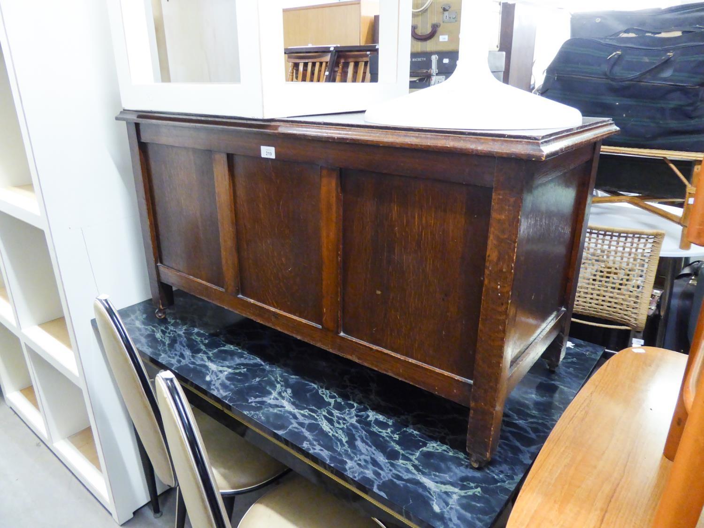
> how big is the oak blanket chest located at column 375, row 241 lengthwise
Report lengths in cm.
Probably 100.0 cm.
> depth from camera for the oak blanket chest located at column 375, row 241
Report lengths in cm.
Depth: 151.5 cm.
